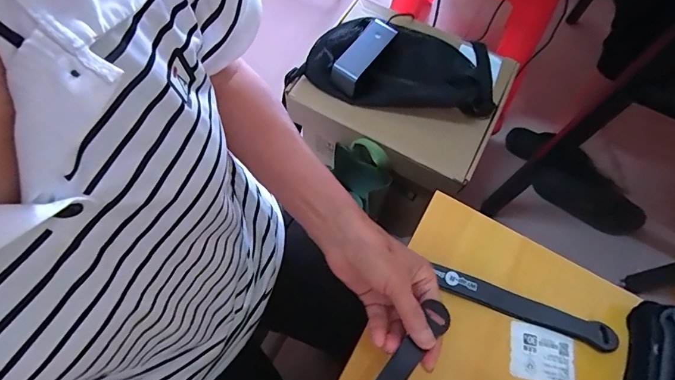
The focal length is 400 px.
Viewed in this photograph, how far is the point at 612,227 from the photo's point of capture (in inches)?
38.94

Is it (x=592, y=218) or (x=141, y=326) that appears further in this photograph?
(x=592, y=218)

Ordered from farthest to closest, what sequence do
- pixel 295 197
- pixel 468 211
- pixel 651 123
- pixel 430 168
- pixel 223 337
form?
pixel 651 123, pixel 430 168, pixel 468 211, pixel 223 337, pixel 295 197

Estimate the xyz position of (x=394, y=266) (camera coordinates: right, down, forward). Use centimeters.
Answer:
(4.5, 6.1, 32.3)

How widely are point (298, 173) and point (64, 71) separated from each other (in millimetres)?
214

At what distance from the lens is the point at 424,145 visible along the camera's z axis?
0.632m

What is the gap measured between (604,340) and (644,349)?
0.035m

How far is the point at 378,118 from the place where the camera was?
0.636 meters

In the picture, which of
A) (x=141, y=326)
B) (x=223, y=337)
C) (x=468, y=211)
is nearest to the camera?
(x=141, y=326)

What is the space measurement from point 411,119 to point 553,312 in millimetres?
350

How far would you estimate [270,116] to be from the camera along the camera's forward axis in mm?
370

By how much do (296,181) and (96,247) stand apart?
0.175 metres

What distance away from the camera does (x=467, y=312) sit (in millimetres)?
389

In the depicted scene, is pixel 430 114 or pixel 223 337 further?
pixel 430 114

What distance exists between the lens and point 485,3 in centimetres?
125.6

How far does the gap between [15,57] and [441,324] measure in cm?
31.9

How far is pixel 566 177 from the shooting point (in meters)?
1.022

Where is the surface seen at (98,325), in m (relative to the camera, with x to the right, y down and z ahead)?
(-0.133, 0.075, 0.223)

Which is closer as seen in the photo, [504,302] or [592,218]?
[504,302]

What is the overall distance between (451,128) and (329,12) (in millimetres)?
870

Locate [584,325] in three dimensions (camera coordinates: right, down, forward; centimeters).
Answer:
(23.6, 12.9, 39.3)

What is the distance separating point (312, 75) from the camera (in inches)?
25.87

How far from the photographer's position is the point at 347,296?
0.516 meters
